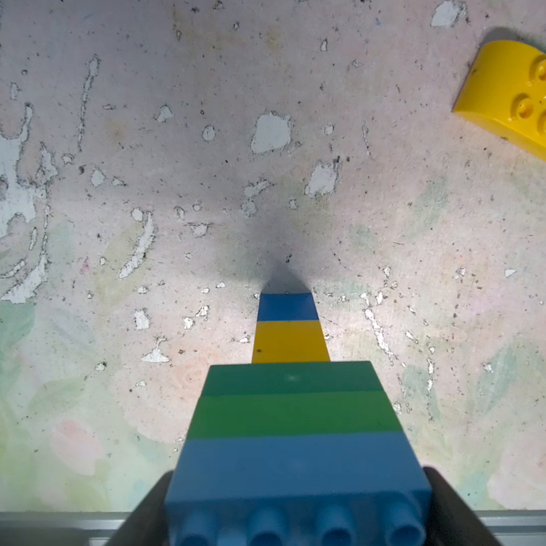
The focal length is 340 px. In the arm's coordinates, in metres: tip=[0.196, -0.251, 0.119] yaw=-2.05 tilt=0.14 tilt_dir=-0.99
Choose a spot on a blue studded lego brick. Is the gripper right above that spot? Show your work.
Blue studded lego brick: at (281, 307)
Spot straight below the gripper: (286, 304)
Error right in the picture: about -0.003 m
Error up in the picture: about 0.005 m
Picture right, in the arm's axes = (cos(yaw), sin(yaw)) = (cos(-2.05), sin(-2.05)) = (-0.461, -0.887)
Picture up, in the arm's axes = (-sin(yaw), cos(yaw)) = (0.887, -0.461)
Move = error right * picture right + error up * picture up = -0.003 * (-0.461, -0.887) + 0.005 * (0.887, -0.461) = (0.006, 0.000) m
Goal = tip + move = (0.196, -0.251) + (0.006, 0.000) = (0.202, -0.251) m
Length of the move = sqrt(0.006^2 + 0.000^2) = 0.006 m
Lined up (within 0.02 m)? 0.006 < 0.02, so yes
